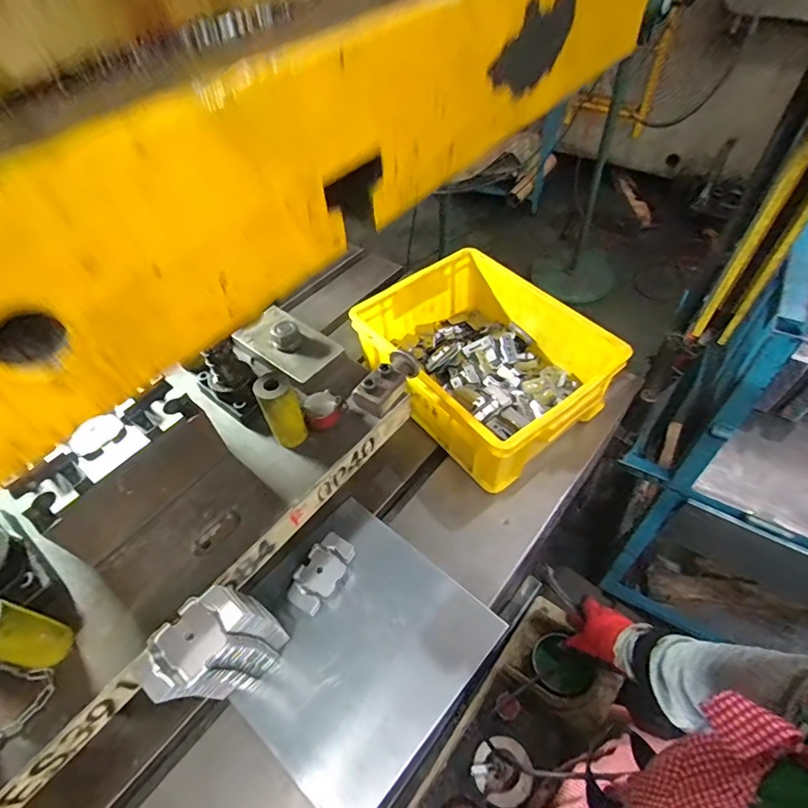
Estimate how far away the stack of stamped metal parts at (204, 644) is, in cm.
46.5
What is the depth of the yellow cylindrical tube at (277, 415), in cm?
54.7
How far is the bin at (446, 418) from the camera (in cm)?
73.6
